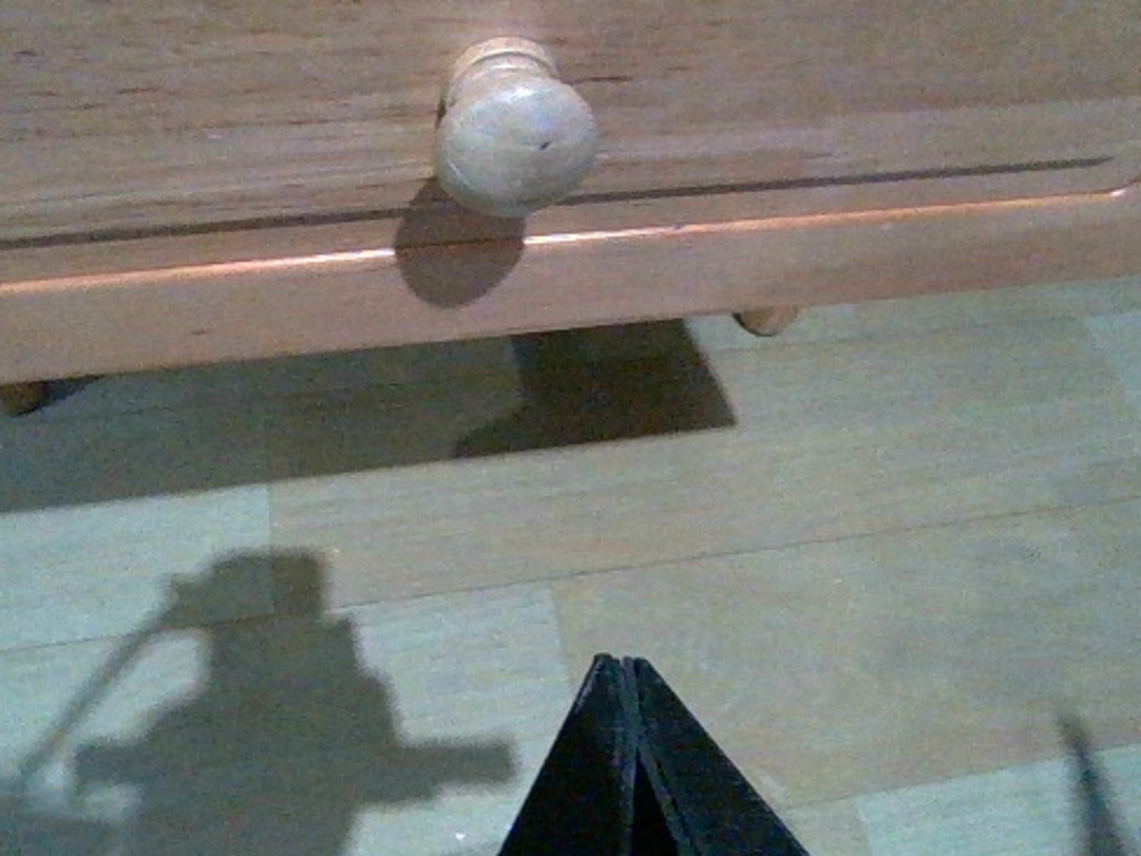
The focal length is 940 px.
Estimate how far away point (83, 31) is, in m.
0.138
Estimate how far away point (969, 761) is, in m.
0.469
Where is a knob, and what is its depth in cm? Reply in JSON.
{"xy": [515, 132], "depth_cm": 14.0}
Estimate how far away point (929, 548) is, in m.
0.527
